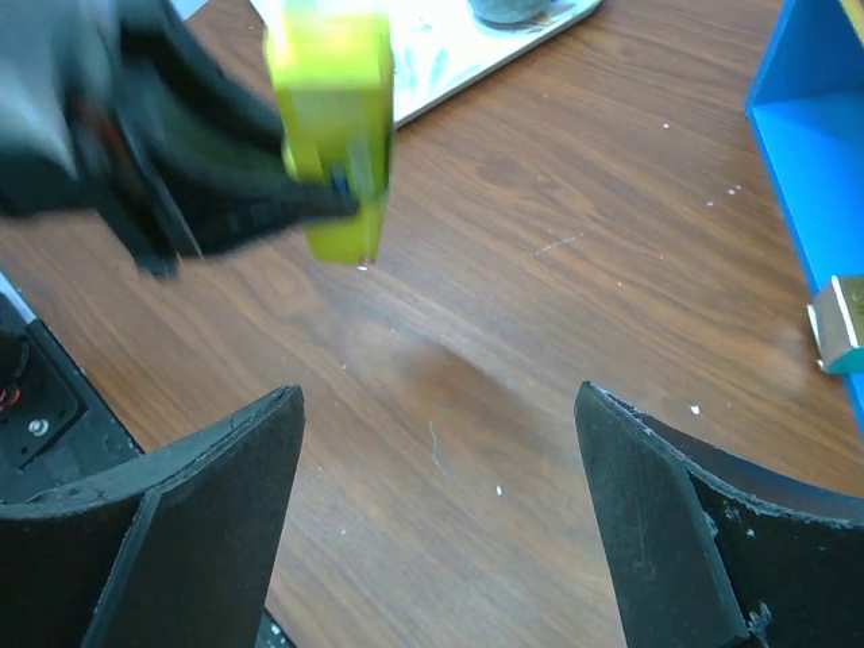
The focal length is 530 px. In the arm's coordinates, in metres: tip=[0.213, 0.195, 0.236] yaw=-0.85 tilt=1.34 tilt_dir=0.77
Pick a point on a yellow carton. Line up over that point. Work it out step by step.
Yellow carton: pixel (328, 60)
Where the gripper would land: (514, 508)
Offset right in the image ≈ -0.031 m
Offset up in the image ≈ 0.111 m
Image right, in the arm's axes = (cos(yaw), sin(yaw)) = (cos(-0.85), sin(-0.85)) = (0.660, -0.751)
Image up, in the arm's axes = (-sin(yaw), cos(yaw)) = (0.751, 0.660)
Move = offset right * image right + offset up * image up = -0.031 * (0.660, -0.751) + 0.111 * (0.751, 0.660) = (0.063, 0.097) m
New position = tip + move = (0.213, 0.195) + (0.063, 0.097) = (0.276, 0.292) m
Distance to move = sqrt(0.063^2 + 0.097^2) = 0.116 m
Lined up to begin with (within 0.02 m)? 0.116 >= 0.02, so no
